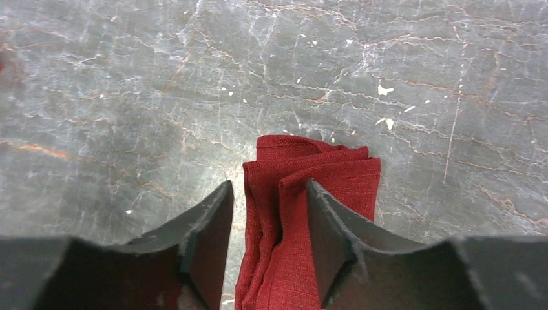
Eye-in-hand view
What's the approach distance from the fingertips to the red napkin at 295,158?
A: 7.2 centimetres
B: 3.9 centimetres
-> B
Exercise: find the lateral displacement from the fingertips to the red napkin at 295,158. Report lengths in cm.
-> 1.7 centimetres to the right
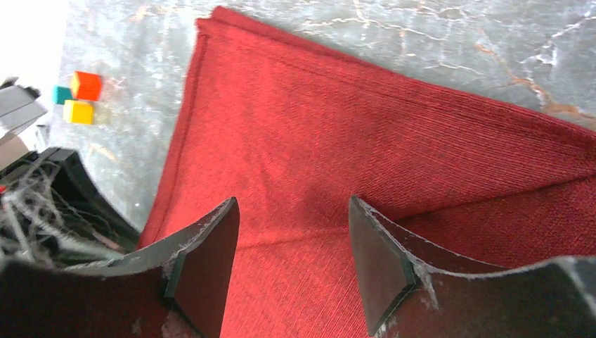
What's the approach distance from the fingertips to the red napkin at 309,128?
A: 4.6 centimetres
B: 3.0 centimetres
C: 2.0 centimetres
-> A
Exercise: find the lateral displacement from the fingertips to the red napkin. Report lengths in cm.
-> 0.9 centimetres to the right
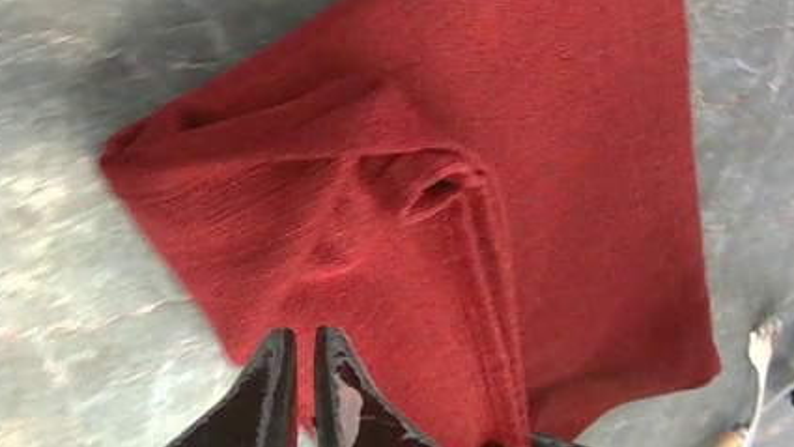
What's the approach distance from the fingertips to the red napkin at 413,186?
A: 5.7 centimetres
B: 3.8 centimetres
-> B
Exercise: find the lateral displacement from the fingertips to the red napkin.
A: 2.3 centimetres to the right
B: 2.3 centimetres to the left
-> A
